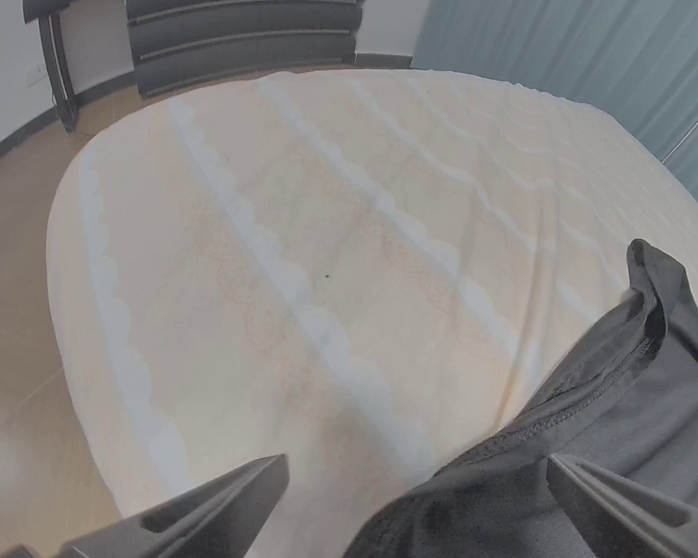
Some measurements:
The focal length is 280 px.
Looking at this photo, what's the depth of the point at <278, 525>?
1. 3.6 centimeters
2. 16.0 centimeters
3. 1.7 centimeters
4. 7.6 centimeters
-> 4
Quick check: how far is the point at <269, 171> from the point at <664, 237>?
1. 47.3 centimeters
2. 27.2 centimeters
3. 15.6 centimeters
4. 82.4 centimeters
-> 1
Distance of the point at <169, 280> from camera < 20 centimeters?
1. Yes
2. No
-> 1
